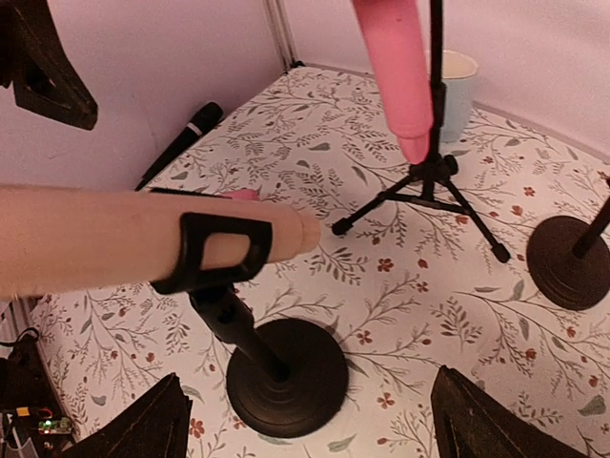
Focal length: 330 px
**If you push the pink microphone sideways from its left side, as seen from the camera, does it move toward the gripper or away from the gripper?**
away from the gripper

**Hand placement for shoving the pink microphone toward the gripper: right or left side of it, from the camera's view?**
right

